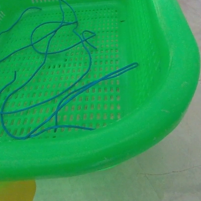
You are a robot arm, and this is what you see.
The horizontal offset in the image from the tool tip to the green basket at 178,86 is 0.020 metres right.
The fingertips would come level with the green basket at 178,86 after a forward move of 0.009 metres.
